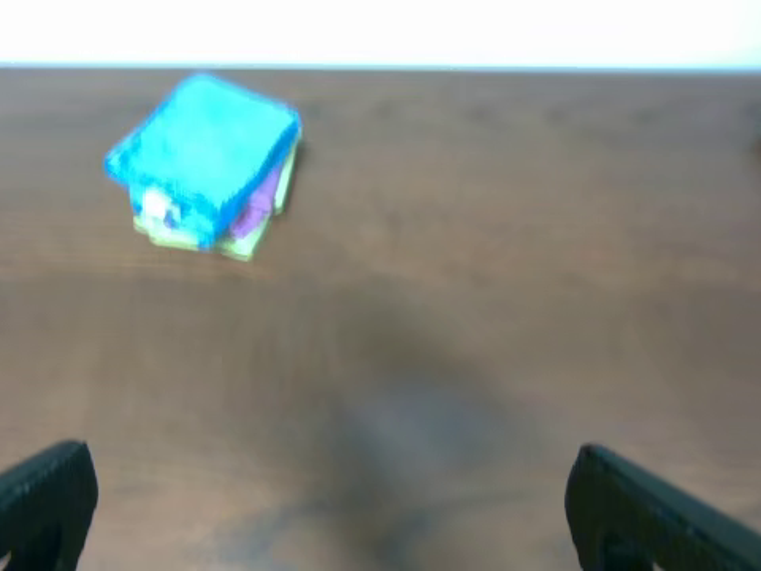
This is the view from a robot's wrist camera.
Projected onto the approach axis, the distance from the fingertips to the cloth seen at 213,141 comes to 42.0 centimeters.
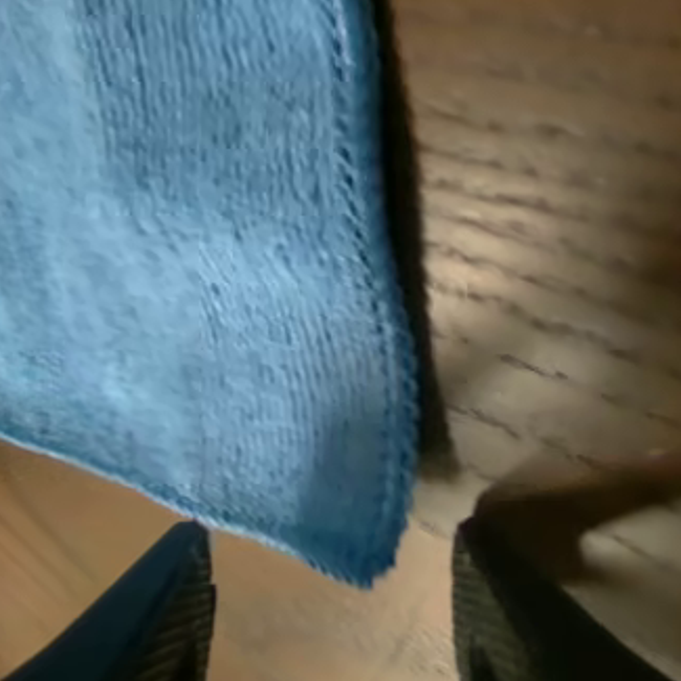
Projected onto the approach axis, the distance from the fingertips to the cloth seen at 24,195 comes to 5.5 centimeters.
